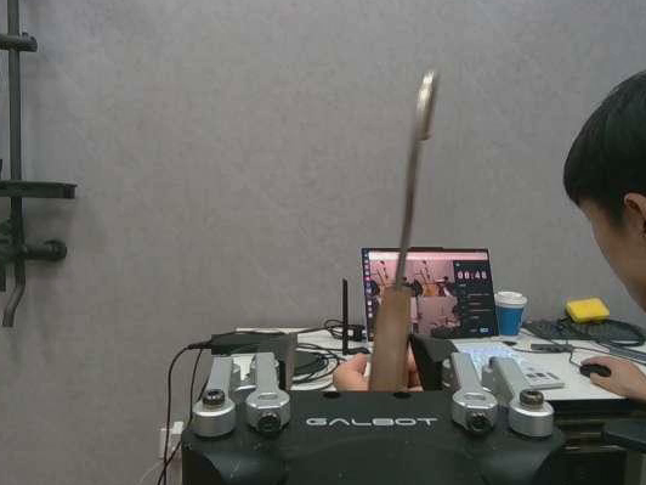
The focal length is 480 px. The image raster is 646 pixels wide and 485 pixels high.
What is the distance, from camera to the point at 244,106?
1.32 metres

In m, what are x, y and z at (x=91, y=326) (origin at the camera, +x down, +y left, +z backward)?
(0.234, 0.645, -1.337)

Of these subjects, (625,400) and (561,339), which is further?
(561,339)

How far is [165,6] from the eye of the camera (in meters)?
1.27

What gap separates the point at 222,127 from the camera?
1318mm

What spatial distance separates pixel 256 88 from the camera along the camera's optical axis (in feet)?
4.32

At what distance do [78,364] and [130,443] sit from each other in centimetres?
27.4

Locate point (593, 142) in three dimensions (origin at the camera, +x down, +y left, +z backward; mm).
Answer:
(-108, -293, -506)

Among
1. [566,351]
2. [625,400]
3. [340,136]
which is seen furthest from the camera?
[340,136]

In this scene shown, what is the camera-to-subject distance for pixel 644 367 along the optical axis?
1.11 metres

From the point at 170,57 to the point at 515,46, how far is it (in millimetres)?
981

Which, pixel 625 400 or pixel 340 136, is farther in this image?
pixel 340 136

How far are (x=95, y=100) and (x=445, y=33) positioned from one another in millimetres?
987

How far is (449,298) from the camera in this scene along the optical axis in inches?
46.72

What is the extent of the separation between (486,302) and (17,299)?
47.57 inches

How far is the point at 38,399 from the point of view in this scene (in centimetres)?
134.1

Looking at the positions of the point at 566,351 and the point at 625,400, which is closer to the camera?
the point at 625,400

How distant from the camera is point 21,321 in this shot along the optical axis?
51.87 inches

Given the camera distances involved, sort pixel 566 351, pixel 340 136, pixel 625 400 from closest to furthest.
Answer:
1. pixel 625 400
2. pixel 566 351
3. pixel 340 136

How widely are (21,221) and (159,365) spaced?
1.736ft

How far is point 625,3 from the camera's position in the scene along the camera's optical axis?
138.8 centimetres

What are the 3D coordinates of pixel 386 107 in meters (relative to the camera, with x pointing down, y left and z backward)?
(-0.385, -0.183, -1.353)

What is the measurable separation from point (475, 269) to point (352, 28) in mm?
743
